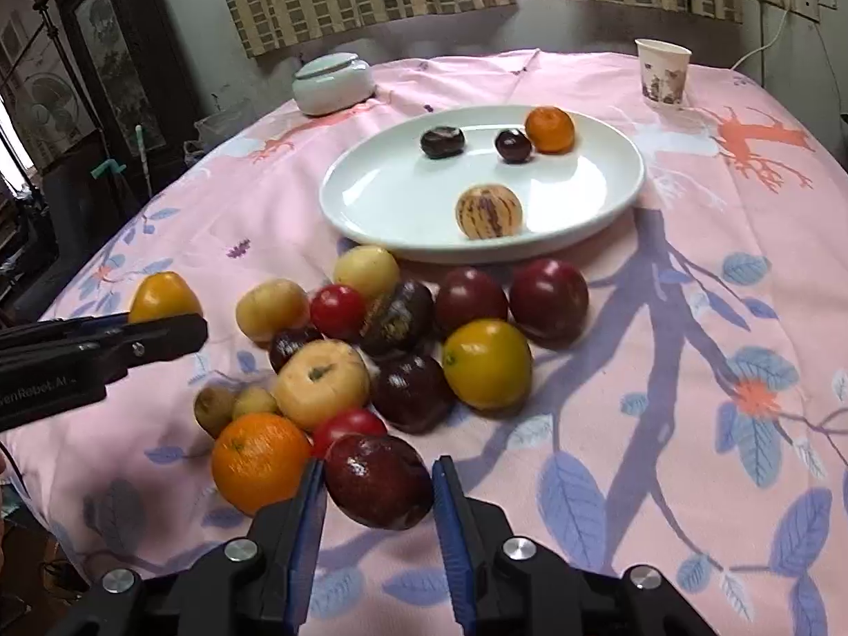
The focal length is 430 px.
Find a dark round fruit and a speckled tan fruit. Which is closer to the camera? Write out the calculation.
Dark round fruit: at (469, 295), depth: about 19.8 cm
Speckled tan fruit: at (489, 211), depth: about 23.2 cm
Depths: 19.8 < 23.2
Answer: dark round fruit
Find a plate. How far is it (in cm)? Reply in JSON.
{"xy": [385, 196], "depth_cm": 33.9}
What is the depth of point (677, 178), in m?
0.266
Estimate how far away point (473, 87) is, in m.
0.520
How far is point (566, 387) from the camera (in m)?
0.187
